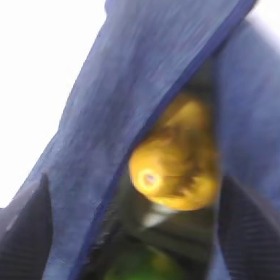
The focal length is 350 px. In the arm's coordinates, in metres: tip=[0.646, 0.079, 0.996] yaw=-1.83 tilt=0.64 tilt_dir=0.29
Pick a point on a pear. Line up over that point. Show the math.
Pear: pixel (176, 171)
Where the gripper would land: (176, 189)
Gap right in the picture ≈ 0.001 m
Gap up in the picture ≈ 0.009 m
Picture right, in the arm's axes = (cos(yaw), sin(yaw)) = (cos(-1.83), sin(-1.83)) = (-0.256, -0.967)
Picture up, in the arm's axes = (-sin(yaw), cos(yaw)) = (0.967, -0.256)
Move = gap right · picture right + gap up · picture up = 0.001 · (-0.256, -0.967) + 0.009 · (0.967, -0.256) = (0.008, -0.003) m
Goal = tip + move = (0.646, 0.079) + (0.008, -0.003) = (0.654, 0.076) m
Length of the move = √(0.008² + (-0.003)²) = 0.009 m
Already lined up (within 0.02 m)? 0.009 < 0.02, so yes
